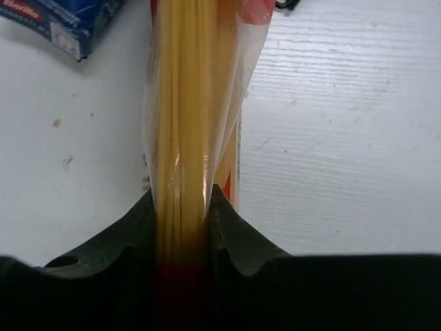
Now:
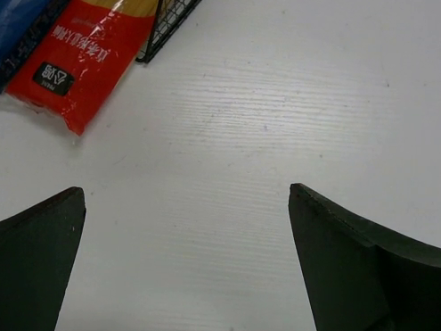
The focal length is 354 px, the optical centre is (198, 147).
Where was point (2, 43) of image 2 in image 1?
out of view
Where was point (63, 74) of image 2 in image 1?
hidden
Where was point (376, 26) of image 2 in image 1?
out of view
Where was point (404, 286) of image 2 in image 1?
on the gripper
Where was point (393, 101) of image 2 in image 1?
out of view
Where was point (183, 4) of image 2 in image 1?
out of view
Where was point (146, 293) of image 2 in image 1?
hidden
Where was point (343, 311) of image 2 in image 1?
on the gripper
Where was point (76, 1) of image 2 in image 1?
out of view
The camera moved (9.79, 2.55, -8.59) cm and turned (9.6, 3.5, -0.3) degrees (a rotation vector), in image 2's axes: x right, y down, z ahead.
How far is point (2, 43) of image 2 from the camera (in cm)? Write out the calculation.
Same point in image 1: out of view, so can't triangulate
Depth by eye ~ 28.8 cm
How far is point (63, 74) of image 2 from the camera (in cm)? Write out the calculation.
Same point in image 1: hidden, so can't triangulate
Depth by eye ~ 29.1 cm
